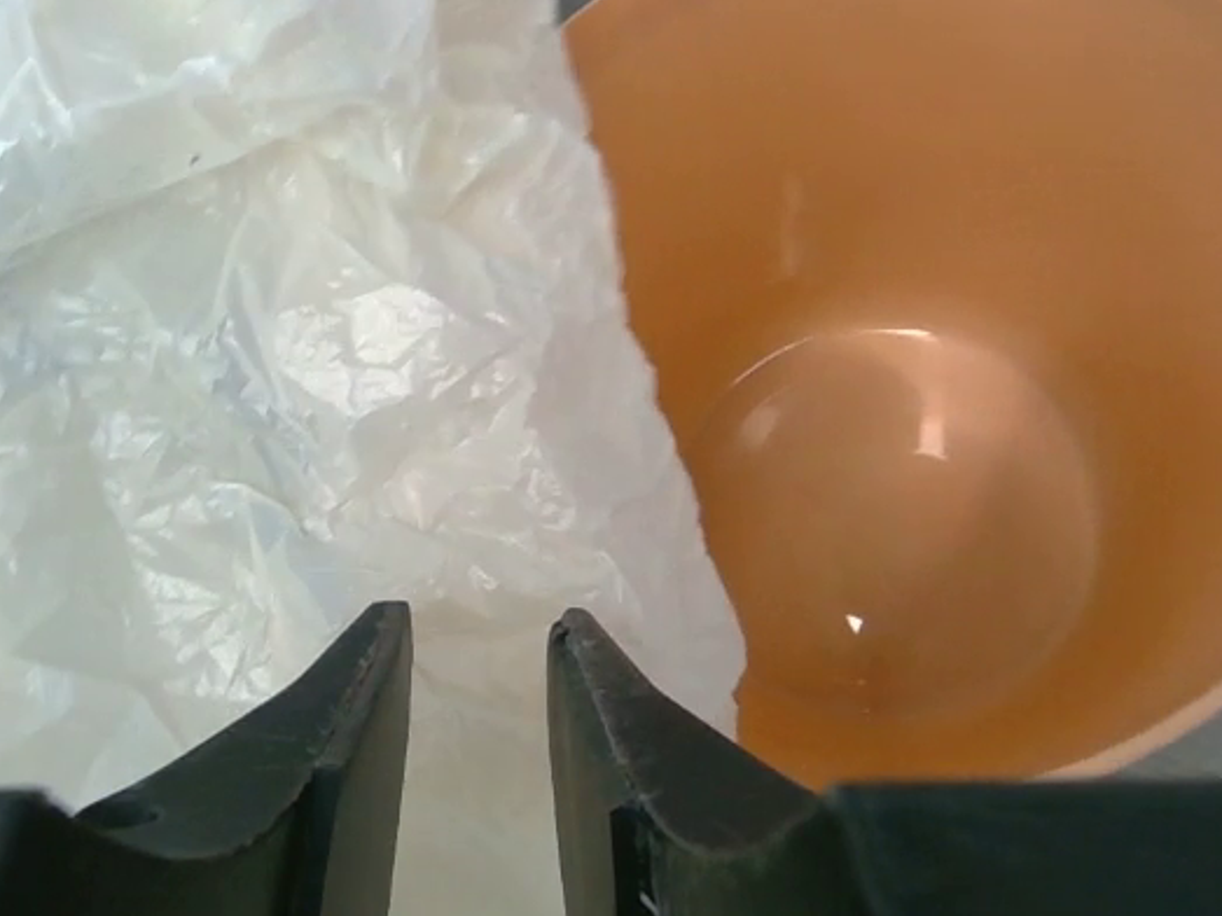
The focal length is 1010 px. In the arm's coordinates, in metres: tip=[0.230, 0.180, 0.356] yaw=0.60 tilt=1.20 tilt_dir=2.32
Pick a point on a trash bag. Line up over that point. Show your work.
Trash bag: at (73, 330)
Going straight down, the gripper lands at: (492, 625)
Gap right in the image: about -0.074 m
Gap up in the image: about 0.056 m
Image right, in the arm's axes = (cos(yaw), sin(yaw)) = (cos(0.60), sin(0.60)) = (0.825, 0.565)
Image up, in the arm's axes = (-sin(yaw), cos(yaw)) = (-0.565, 0.825)
Move = gap right * image right + gap up * image up = -0.074 * (0.825, 0.565) + 0.056 * (-0.565, 0.825) = (-0.093, 0.004) m
Goal = tip + move = (0.230, 0.180) + (-0.093, 0.004) = (0.137, 0.184) m
Length of the move = sqrt((-0.093)^2 + 0.004^2) = 0.093 m
Lined up to begin with (within 0.02 m)? 0.093 >= 0.02, so no
